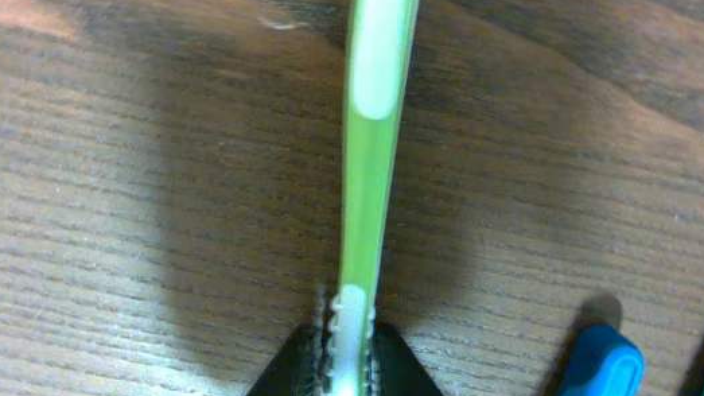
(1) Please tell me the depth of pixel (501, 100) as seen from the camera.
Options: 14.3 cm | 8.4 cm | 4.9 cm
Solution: 8.4 cm
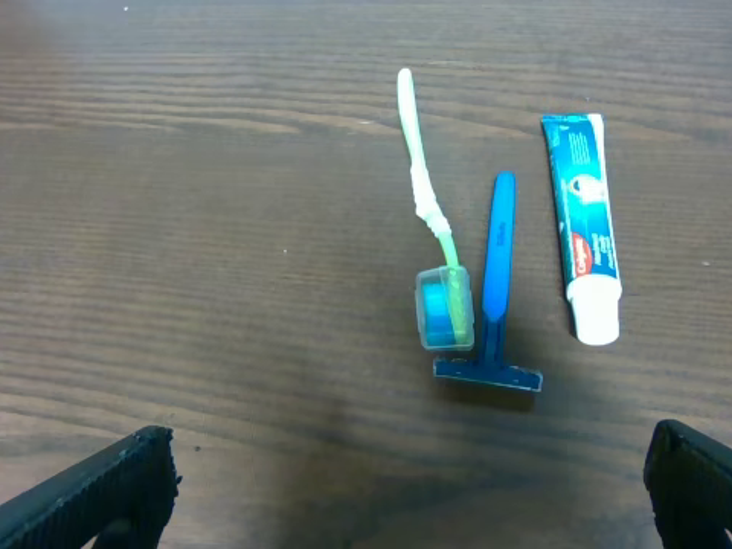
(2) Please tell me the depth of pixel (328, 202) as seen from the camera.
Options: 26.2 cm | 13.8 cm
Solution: 26.2 cm
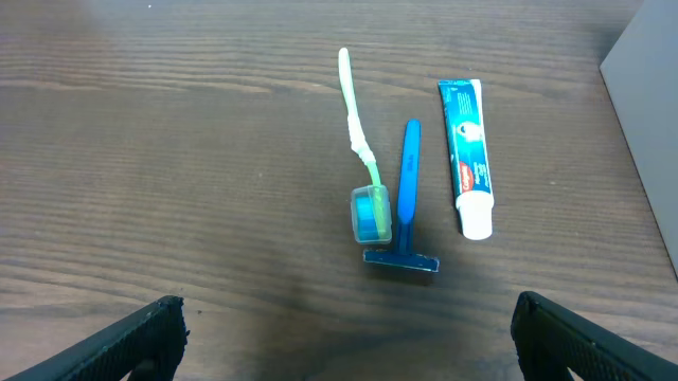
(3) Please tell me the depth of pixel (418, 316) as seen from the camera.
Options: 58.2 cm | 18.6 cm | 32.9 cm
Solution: 18.6 cm
